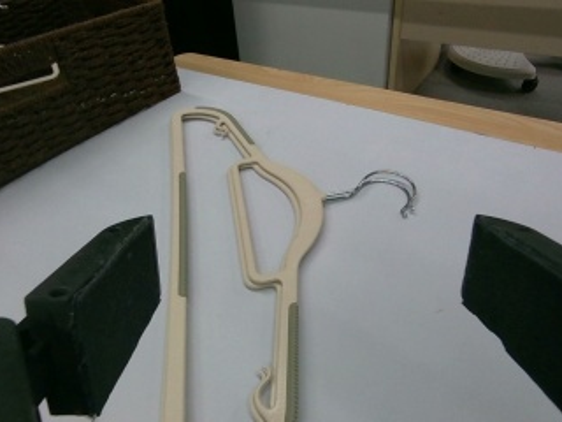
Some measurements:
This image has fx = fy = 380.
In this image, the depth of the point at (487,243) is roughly 9 cm.
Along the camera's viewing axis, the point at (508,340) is 9 cm out.
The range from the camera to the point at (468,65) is 171 cm.
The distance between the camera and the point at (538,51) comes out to 120 cm.
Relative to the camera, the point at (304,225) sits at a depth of 31 cm.
